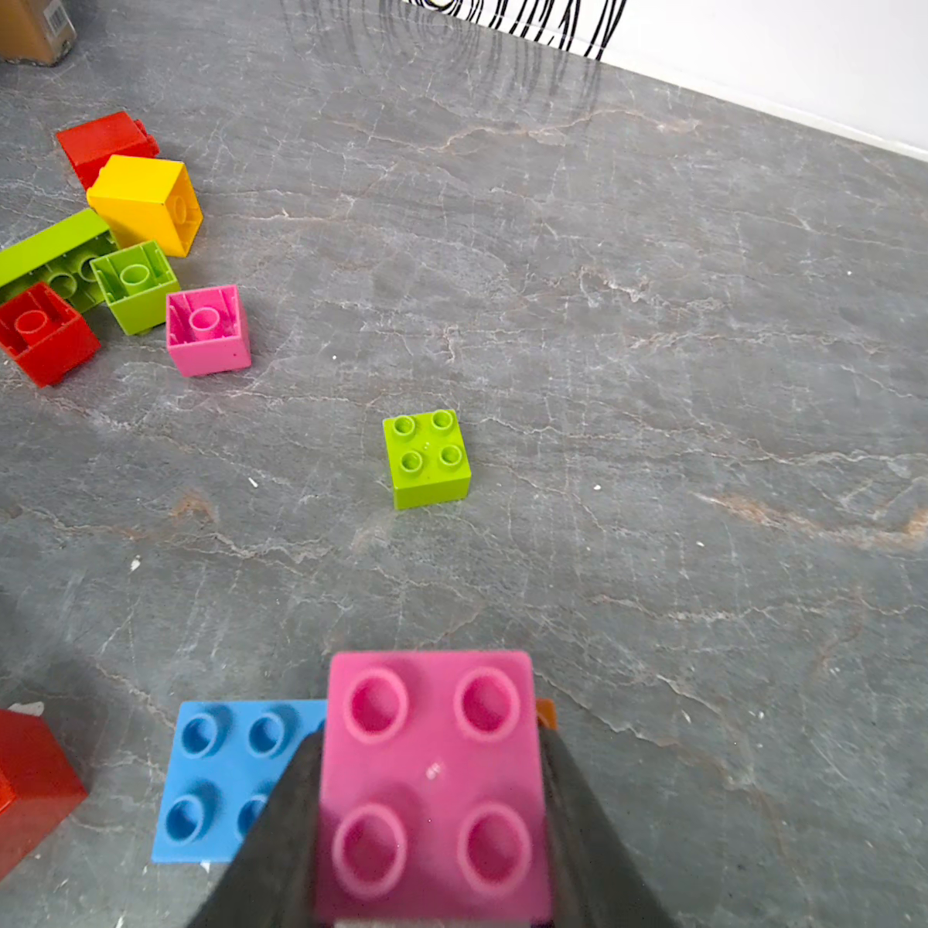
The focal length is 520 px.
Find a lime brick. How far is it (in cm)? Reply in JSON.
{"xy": [136, 278], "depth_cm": 25.2}
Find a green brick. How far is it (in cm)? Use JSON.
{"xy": [430, 472], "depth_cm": 20.8}
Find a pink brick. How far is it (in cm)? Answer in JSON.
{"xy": [430, 775], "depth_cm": 7.3}
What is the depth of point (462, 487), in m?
0.215
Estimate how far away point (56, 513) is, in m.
0.212
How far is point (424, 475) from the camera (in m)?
0.208
